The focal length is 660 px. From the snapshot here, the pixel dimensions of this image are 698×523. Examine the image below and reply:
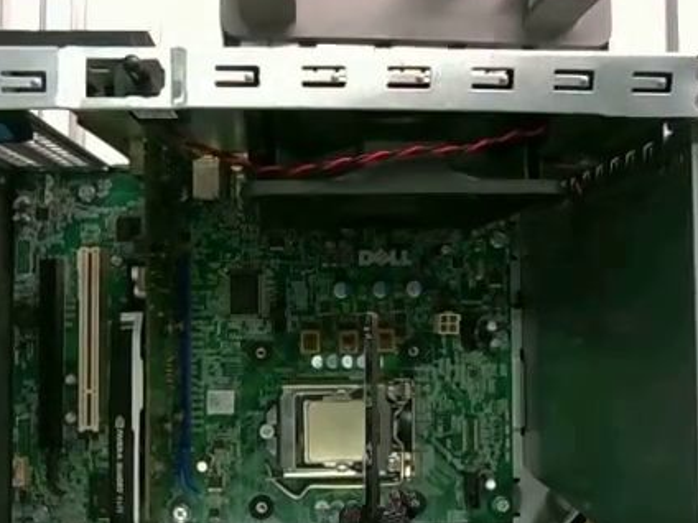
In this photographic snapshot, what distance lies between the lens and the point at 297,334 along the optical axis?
32.0cm

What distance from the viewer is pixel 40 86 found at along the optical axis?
0.162 meters

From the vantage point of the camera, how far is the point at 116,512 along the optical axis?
0.792ft

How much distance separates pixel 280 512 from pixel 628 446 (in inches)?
6.56

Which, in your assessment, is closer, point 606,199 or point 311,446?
point 606,199

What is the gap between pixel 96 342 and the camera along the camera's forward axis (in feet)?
0.982

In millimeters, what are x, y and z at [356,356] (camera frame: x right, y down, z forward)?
(4, 46, 316)

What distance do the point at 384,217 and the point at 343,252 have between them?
0.185ft

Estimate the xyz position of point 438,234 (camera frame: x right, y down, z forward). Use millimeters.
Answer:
(45, -13, 329)

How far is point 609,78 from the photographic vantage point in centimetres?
17.5

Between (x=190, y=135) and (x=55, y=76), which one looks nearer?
(x=55, y=76)

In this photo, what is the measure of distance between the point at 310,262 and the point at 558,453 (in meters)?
0.145

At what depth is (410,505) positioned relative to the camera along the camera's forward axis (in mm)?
318

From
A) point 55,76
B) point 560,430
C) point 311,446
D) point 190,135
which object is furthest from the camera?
point 311,446

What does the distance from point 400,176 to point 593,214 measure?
10.9 cm

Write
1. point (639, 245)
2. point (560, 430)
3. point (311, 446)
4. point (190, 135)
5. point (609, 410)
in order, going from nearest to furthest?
point (190, 135)
point (639, 245)
point (609, 410)
point (560, 430)
point (311, 446)

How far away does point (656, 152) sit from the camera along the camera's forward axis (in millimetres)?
210

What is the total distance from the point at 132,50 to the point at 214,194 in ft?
0.441

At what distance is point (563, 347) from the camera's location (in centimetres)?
28.7

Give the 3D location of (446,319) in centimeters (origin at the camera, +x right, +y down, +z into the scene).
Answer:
(4.9, 2.9, 32.5)

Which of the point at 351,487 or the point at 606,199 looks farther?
the point at 351,487

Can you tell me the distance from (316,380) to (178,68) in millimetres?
187

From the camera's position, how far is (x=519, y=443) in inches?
13.13
